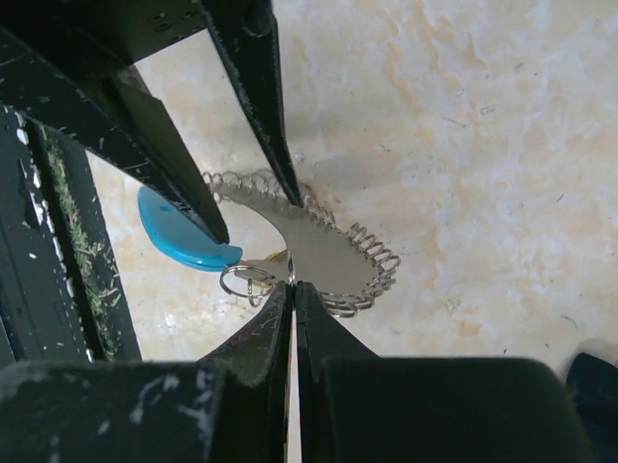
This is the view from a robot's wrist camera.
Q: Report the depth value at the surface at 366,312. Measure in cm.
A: 32.0 cm.
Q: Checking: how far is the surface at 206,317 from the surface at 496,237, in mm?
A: Just about 244 mm.
